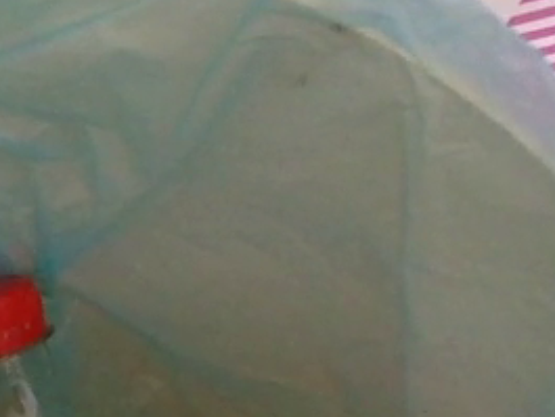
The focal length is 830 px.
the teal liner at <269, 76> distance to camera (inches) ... 7
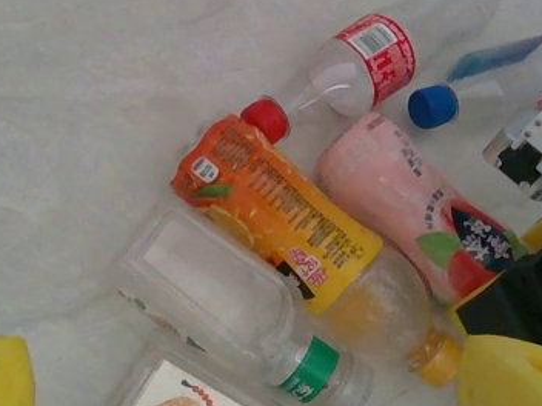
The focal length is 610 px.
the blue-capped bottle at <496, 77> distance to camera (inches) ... 18
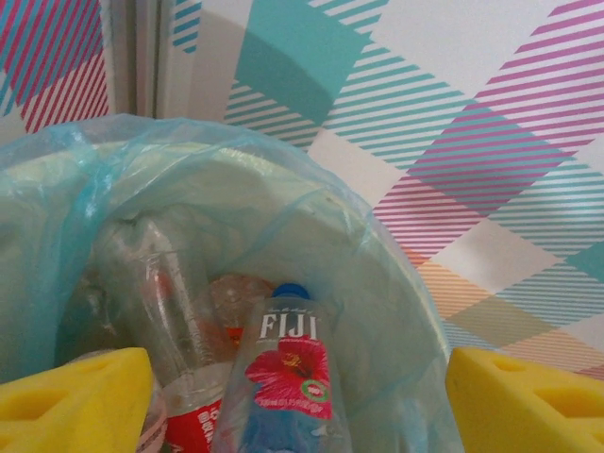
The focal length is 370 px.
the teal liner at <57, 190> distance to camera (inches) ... 7
